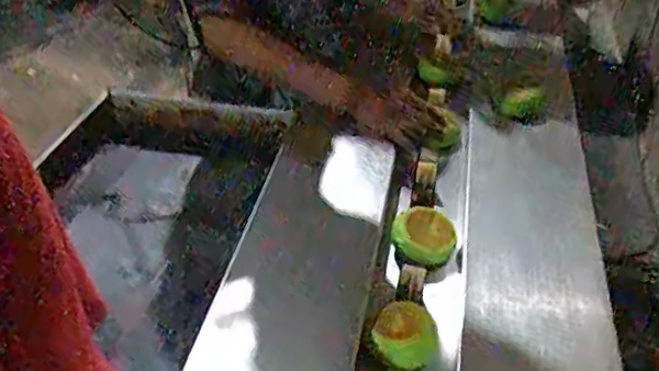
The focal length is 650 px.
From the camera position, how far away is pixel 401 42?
0.848m

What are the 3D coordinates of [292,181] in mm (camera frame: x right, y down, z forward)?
(-50, -5, 898)

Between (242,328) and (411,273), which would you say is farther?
(411,273)

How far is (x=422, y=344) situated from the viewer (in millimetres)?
738

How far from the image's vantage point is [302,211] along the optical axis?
89.6 cm

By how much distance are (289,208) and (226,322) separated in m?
0.208

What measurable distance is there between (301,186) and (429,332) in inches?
10.70

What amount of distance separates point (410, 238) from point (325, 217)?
120 mm

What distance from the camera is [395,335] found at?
757 millimetres

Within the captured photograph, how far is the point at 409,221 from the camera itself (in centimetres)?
89.5

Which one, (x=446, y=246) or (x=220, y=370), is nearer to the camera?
(x=220, y=370)

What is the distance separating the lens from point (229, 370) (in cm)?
71.3

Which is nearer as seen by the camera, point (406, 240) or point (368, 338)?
point (368, 338)

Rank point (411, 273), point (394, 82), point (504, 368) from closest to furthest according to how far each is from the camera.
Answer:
point (504, 368), point (411, 273), point (394, 82)

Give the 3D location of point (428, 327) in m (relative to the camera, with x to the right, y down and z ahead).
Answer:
(0.115, 0.165, 0.757)

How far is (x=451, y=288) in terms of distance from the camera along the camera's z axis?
905mm

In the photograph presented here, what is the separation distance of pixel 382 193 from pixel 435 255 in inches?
4.54

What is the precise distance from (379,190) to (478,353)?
0.988 feet

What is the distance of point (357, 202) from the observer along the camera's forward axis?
90.5 cm

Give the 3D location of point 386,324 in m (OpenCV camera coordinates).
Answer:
(0.067, 0.164, 0.771)

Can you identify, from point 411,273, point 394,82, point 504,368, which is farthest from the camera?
point 394,82

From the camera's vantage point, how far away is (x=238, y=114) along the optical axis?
0.882 metres

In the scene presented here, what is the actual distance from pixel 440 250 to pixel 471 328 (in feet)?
0.609
